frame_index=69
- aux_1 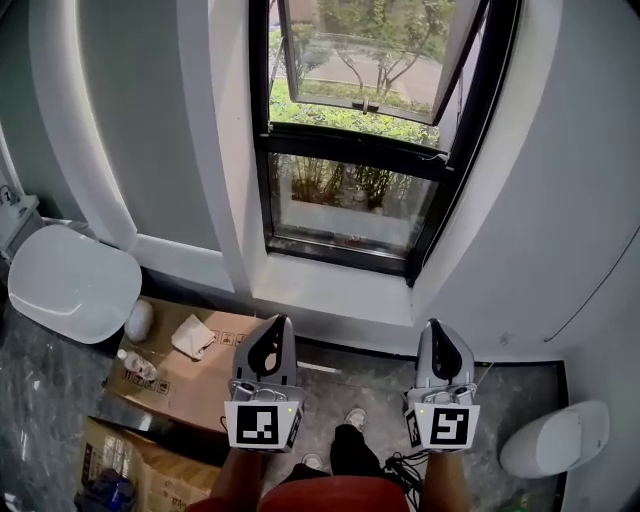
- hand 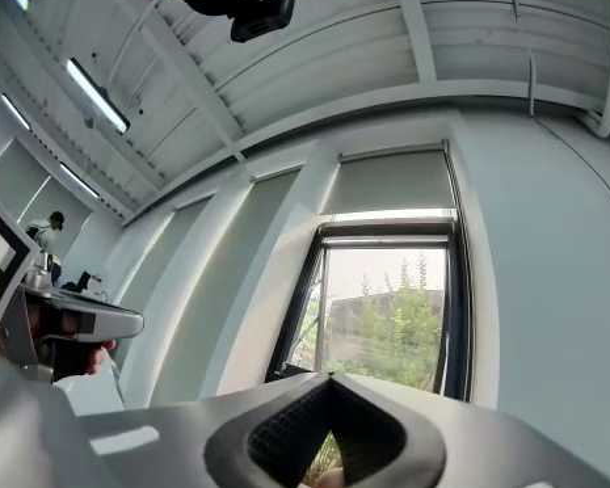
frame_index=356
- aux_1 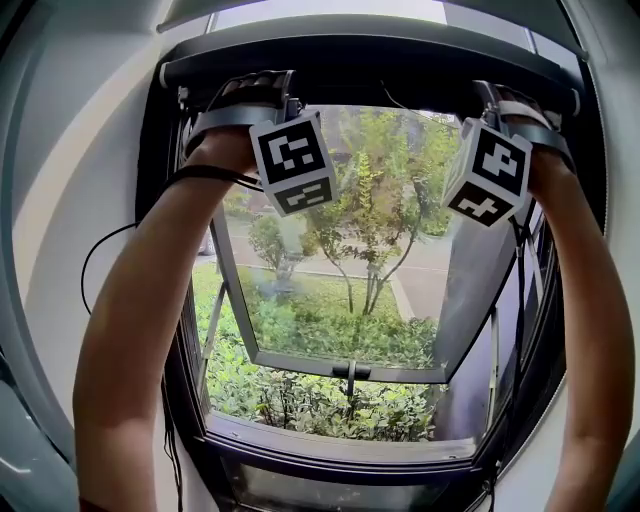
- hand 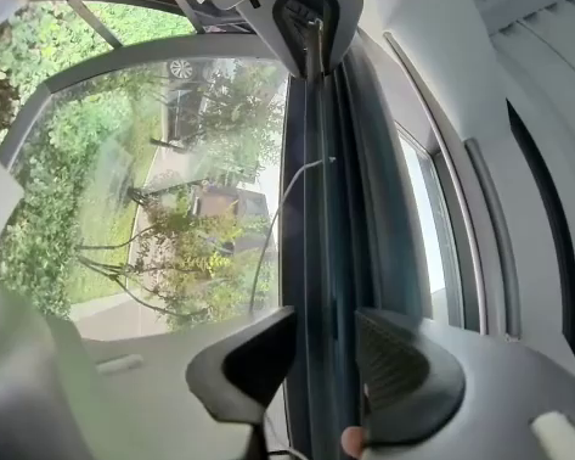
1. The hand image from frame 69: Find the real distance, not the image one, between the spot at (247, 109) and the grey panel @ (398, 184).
153 cm
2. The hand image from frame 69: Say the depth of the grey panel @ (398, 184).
105 cm
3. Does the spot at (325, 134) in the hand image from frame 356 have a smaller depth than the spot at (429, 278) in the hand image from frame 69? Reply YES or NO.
YES
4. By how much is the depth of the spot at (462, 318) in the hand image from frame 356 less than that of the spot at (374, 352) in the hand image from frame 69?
43 cm
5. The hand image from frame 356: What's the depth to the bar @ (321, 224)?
11 cm
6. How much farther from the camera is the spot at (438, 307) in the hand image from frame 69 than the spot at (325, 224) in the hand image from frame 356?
68 cm
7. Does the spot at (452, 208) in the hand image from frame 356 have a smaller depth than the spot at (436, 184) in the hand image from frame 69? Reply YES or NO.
YES
